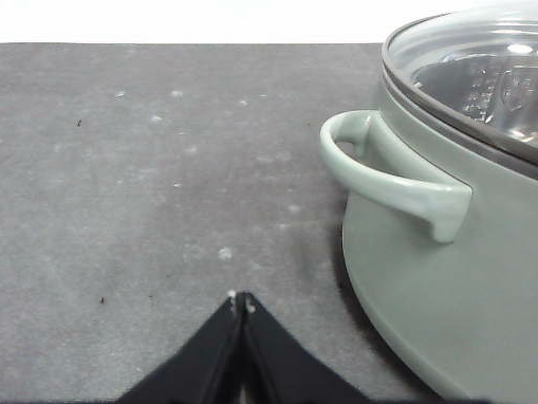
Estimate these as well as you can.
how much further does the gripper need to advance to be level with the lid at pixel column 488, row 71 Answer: 20.0 cm.
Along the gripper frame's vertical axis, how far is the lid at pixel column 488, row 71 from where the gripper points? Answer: Shift 4.8 cm up.
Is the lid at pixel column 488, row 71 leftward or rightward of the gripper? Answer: I'm going with right.
